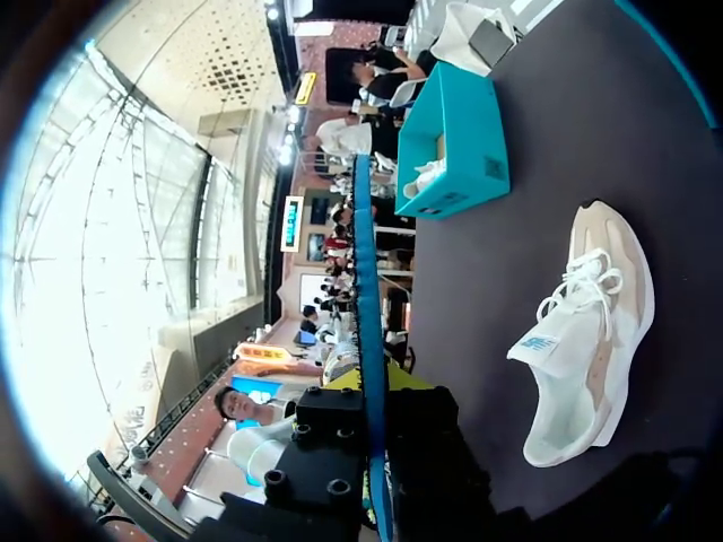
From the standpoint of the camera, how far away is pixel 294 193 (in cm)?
640.8

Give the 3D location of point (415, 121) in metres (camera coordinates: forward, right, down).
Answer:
(0.607, 0.114, -0.478)

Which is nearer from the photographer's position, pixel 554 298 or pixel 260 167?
pixel 554 298

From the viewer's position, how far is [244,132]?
4710 millimetres

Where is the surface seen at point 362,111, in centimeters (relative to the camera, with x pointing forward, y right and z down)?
(416.6, -33.8, -355.5)

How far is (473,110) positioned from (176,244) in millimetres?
6093

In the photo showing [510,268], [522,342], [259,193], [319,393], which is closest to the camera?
[319,393]

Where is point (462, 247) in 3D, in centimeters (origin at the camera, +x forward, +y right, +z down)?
(57.5, 21.5, -7.6)

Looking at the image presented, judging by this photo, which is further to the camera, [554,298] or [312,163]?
[312,163]

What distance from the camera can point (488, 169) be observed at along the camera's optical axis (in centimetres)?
36.4

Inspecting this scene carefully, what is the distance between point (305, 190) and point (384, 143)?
4.710 meters

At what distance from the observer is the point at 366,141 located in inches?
90.79

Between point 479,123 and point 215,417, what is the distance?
4381 mm

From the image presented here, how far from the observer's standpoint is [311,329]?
3.260m

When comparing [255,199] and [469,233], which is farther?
[255,199]

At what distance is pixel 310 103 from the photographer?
16.077ft

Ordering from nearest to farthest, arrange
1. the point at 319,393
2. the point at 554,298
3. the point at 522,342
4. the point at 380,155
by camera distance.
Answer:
the point at 319,393 < the point at 522,342 < the point at 554,298 < the point at 380,155

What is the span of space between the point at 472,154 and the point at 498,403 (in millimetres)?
465

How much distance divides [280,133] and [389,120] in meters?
3.240

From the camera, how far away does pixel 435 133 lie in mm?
664

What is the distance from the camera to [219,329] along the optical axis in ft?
17.317

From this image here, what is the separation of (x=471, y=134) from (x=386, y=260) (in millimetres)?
2675

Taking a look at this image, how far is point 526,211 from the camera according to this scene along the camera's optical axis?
13.33 inches
